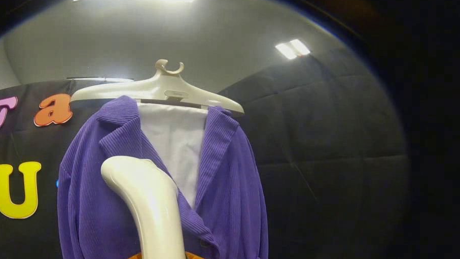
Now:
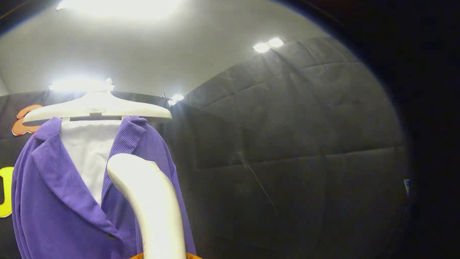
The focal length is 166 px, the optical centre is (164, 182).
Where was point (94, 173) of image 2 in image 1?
[184, 170]
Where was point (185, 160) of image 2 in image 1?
hidden
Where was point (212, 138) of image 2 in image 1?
[256, 135]
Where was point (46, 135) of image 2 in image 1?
[121, 118]
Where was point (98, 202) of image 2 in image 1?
[191, 205]
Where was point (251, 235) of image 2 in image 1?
[294, 232]
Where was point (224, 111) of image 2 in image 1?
[267, 109]
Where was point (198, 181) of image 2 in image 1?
hidden
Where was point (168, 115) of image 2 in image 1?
[241, 109]
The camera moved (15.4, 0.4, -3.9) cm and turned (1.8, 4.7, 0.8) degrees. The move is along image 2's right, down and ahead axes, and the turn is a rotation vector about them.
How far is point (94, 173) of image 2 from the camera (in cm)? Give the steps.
Same point in image 1: (184, 170)
Lens distortion: too large to triangulate
Depth by eye ≈ 31.4 cm
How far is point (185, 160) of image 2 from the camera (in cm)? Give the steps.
Same point in image 1: hidden, so can't triangulate
Depth by eye ≈ 103.6 cm
